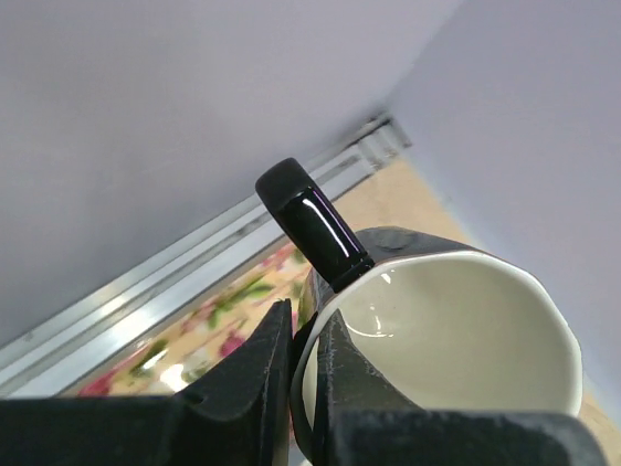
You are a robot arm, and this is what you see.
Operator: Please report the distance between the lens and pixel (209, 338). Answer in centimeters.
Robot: 36.7
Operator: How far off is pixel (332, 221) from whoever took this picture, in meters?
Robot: 0.121
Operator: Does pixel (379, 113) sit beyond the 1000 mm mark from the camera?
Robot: no
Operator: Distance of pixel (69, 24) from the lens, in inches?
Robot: 5.8
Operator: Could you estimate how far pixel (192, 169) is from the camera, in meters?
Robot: 0.317
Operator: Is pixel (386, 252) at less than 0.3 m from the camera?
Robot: yes
